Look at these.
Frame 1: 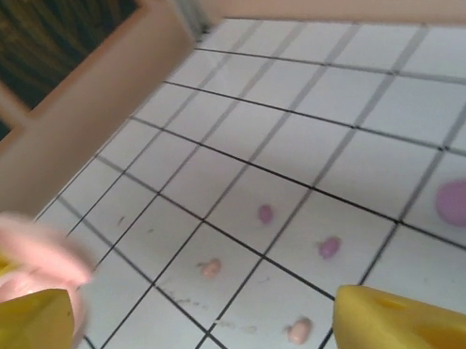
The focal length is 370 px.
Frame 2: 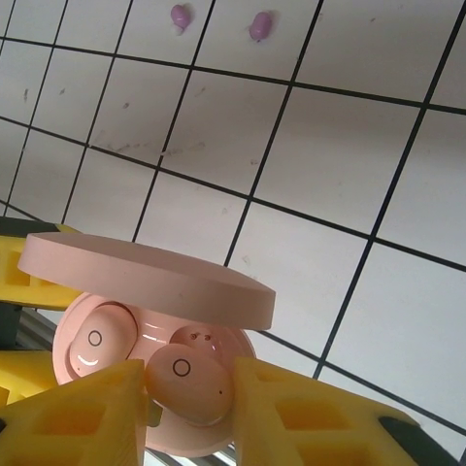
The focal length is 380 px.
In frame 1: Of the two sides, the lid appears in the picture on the left.
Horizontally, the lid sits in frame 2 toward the left.
